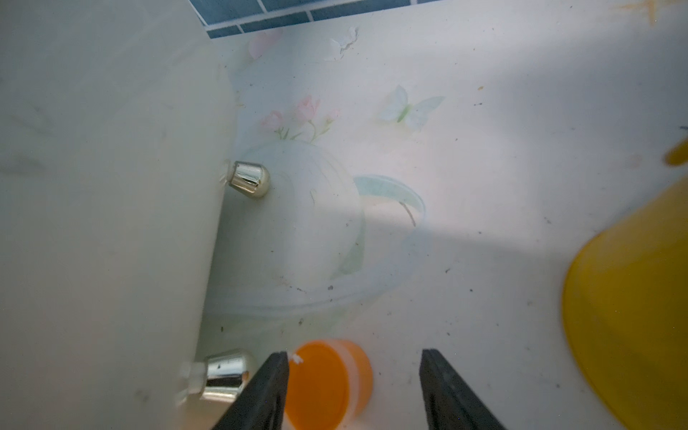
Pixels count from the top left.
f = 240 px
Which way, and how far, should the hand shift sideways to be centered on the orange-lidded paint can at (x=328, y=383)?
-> Left by 0.008 meters.
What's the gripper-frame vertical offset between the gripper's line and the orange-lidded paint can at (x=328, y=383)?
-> Down by 0.009 meters.
